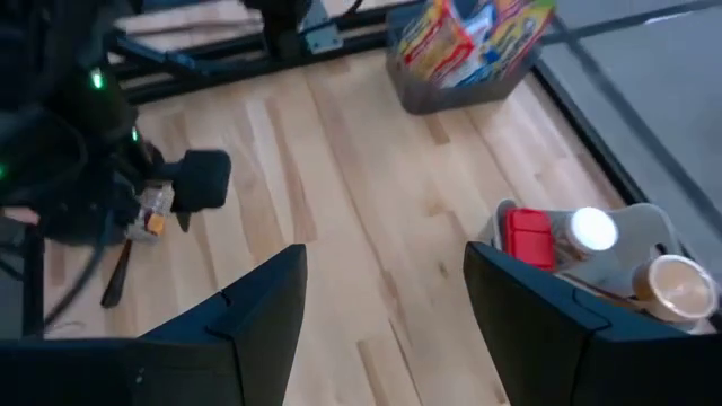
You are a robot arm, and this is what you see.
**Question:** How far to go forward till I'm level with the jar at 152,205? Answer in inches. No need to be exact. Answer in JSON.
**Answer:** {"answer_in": 12}

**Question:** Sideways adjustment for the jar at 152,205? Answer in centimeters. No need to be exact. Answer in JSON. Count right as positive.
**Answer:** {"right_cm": -25}

